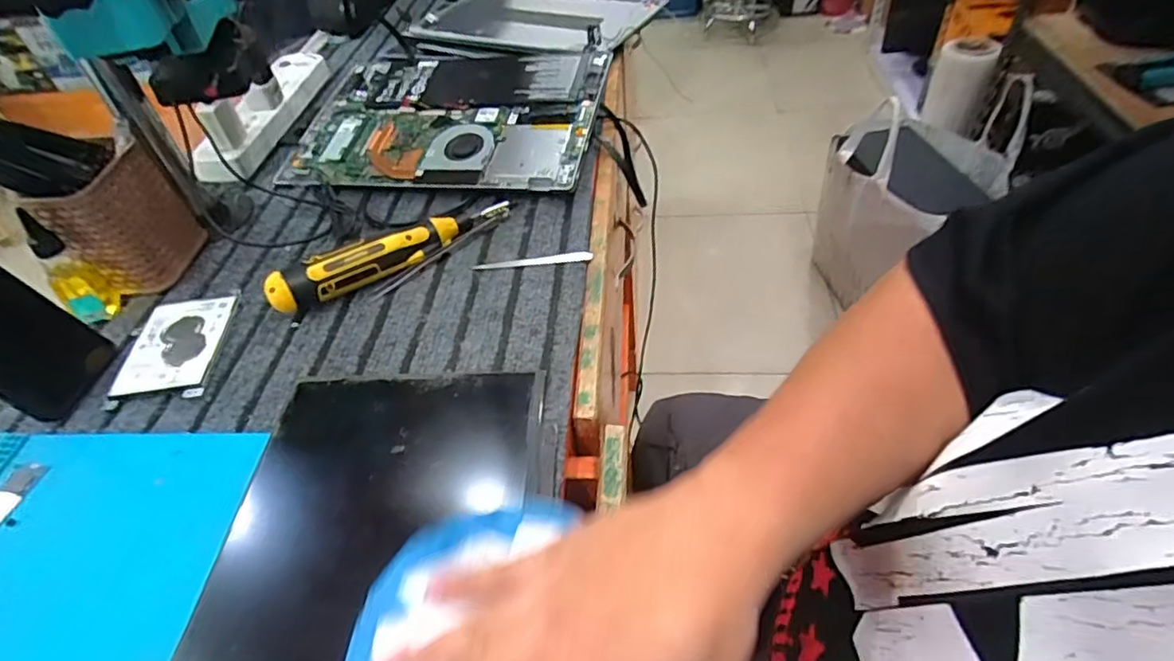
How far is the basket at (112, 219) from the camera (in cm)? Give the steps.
Endpoints: (18, 200), (207, 237)
Actual size ~ 16.4 cm
Size in the image = sqrt((207 - 18)**2 + (237 - 200)**2) = 193 px
Focal length ~ 610 px
Depth = focal length * actual size / size in the image = 610 * 16.4 / 193 = 51.8 cm
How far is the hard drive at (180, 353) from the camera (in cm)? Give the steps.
Endpoints: (107, 398), (237, 297)
Actual size ~ 12.9 cm
Size in the image = sqrt((237 - 107)**2 + (398 - 297)**2) = 165 px
Depth = focal length * actual size / size in the image = 610 * 12.9 / 165 = 47.7 cm
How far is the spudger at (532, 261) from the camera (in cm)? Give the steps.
Endpoints: (472, 266), (593, 255)
Actual size ~ 10.3 cm
Size in the image = sqrt((593 - 472)**2 + (266 - 255)**2) = 121 px
Depth = focal length * actual size / size in the image = 610 * 10.3 / 121 = 51.9 cm
